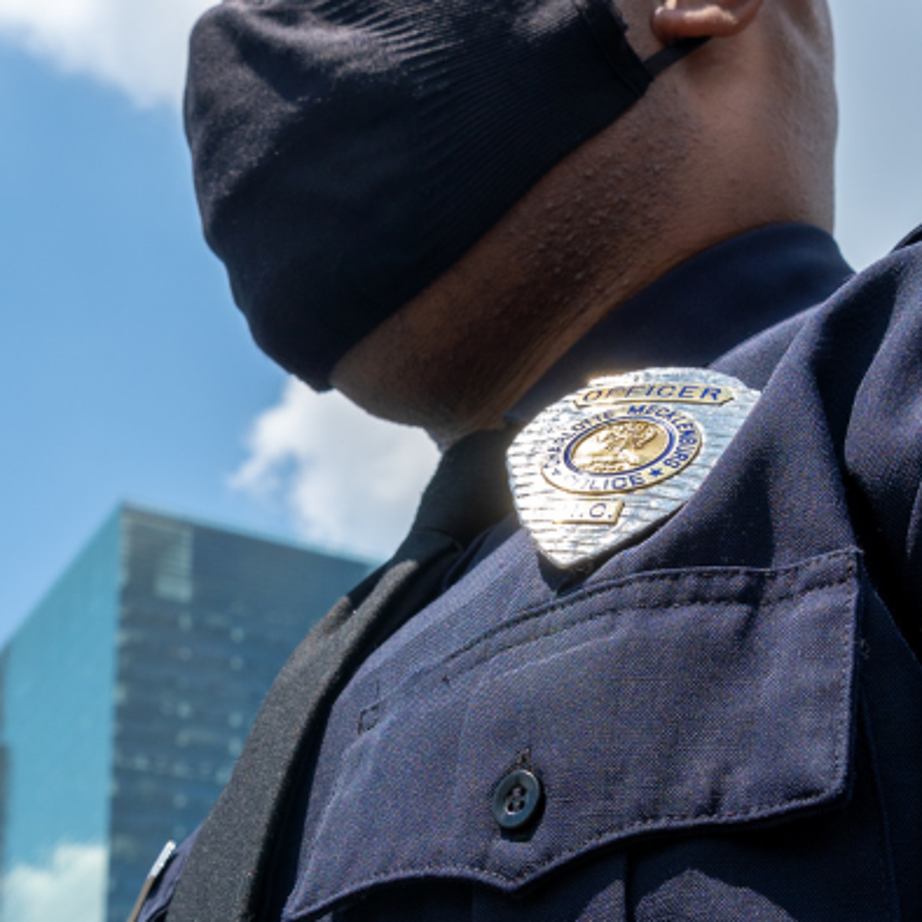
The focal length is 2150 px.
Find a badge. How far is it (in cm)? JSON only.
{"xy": [621, 457], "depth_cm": 51.7}
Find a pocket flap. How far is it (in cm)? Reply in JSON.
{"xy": [597, 728], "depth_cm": 45.4}
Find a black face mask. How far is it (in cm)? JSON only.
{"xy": [394, 122], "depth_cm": 66.1}
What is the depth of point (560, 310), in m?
0.671
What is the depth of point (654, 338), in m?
0.628
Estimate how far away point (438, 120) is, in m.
0.659
